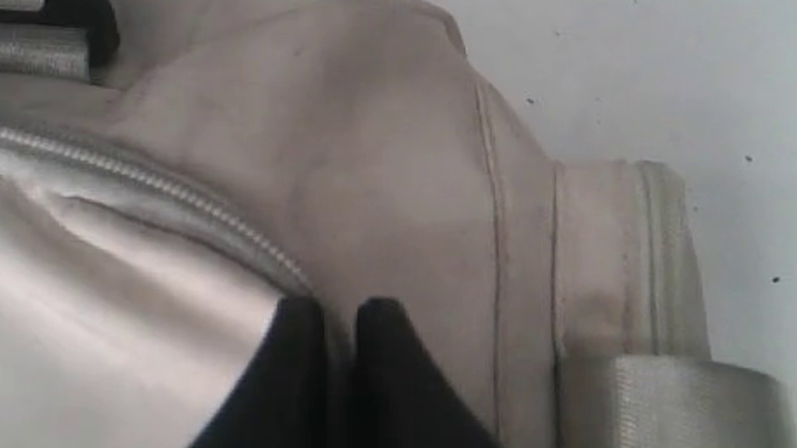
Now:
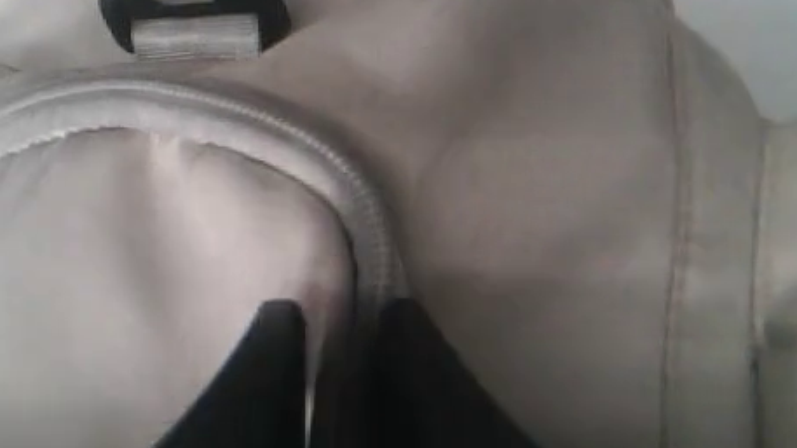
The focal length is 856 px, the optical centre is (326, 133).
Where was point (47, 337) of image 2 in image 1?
out of view
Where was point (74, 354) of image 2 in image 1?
out of view
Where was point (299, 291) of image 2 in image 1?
moved
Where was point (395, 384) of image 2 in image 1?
on the gripper
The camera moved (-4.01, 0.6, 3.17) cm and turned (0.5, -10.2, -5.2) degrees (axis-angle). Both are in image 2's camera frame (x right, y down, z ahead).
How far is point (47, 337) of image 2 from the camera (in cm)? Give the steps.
Same point in image 1: out of view, so can't triangulate
Estimated depth ≈ 13.2 cm
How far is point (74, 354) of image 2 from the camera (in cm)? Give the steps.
Same point in image 1: out of view, so can't triangulate
Estimated depth ≈ 13.0 cm
